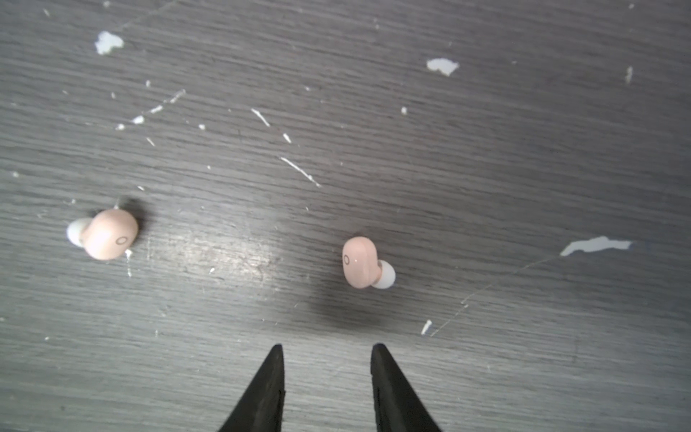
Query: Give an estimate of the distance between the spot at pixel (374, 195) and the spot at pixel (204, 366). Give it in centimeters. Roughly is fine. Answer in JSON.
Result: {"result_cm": 12}
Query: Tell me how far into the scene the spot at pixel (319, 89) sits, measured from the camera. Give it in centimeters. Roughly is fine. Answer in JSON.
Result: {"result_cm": 10}
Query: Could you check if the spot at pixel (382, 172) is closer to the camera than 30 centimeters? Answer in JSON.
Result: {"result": true}
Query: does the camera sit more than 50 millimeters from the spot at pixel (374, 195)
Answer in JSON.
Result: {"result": true}
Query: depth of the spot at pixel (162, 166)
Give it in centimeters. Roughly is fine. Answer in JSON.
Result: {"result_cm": 11}
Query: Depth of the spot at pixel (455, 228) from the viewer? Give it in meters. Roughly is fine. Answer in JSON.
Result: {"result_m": 0.12}
